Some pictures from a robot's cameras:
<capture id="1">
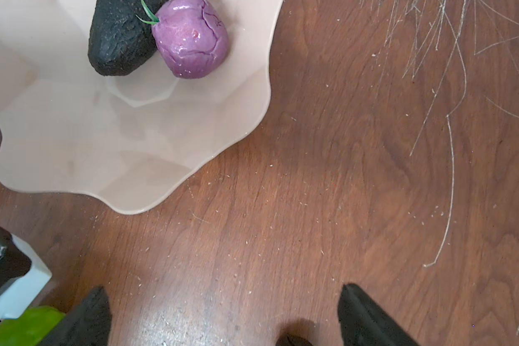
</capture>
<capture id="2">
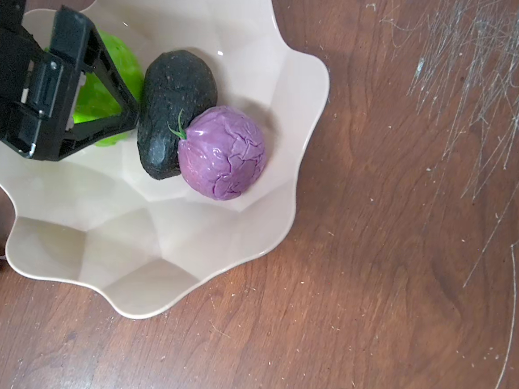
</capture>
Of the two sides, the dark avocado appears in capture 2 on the left.
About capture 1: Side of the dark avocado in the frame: left.
